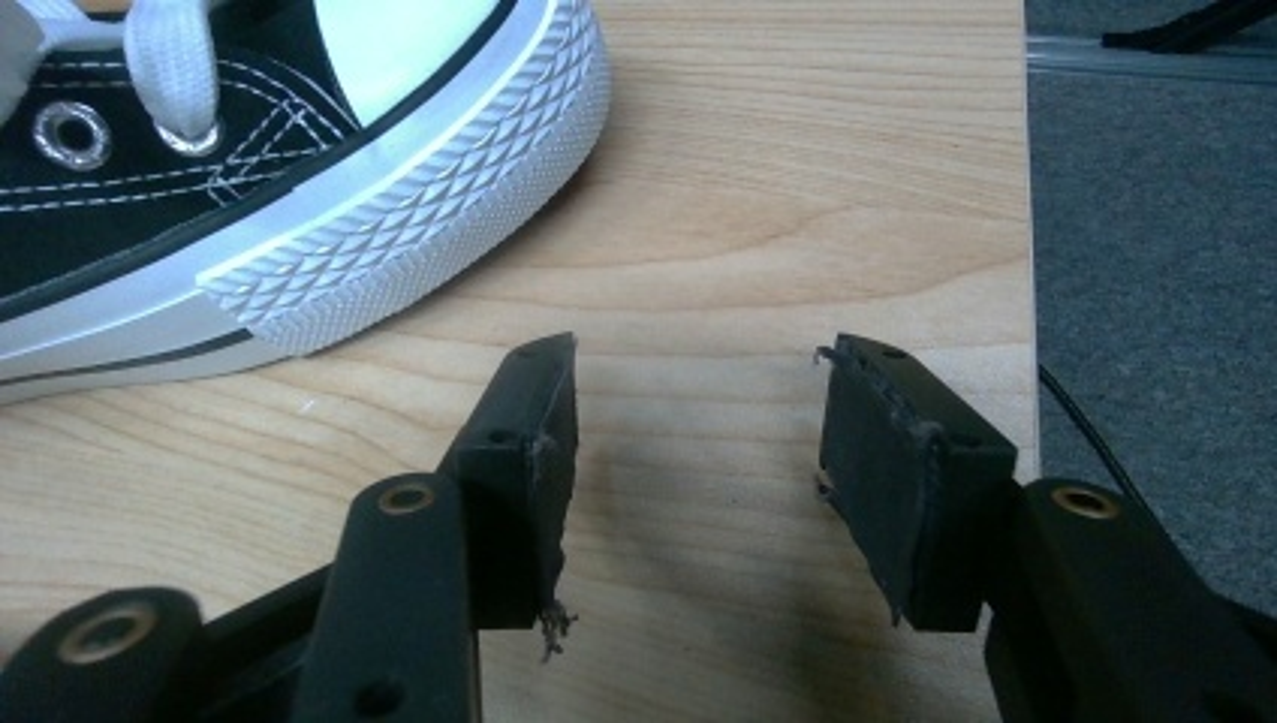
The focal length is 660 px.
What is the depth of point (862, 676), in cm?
9.4
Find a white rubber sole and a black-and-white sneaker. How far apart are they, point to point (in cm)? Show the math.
White rubber sole: pixel (329, 260), depth ≈ 11.5 cm
Black-and-white sneaker: pixel (278, 158), depth ≈ 10.8 cm
Difference in the image plane ≈ 1.7 cm
Depth difference = 11.5 - 10.8 = 0.7 cm
Straight-line distance = √(difference in the image plane² + depth difference²) = √(1.7² + 0.7²) = 1.8 cm
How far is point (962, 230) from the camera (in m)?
0.133
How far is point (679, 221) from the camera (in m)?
0.143
